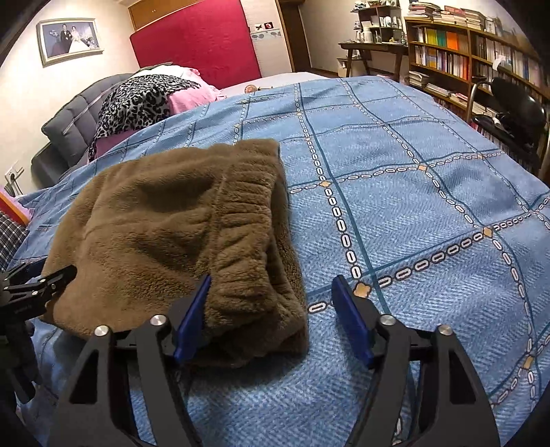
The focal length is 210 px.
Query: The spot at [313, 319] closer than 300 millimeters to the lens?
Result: Yep.
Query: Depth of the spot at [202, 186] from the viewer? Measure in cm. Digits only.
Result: 13.6
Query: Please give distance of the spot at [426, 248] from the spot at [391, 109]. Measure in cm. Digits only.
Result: 32.8
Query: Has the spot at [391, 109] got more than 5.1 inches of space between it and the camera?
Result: Yep.
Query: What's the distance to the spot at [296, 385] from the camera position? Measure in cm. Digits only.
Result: 9.0
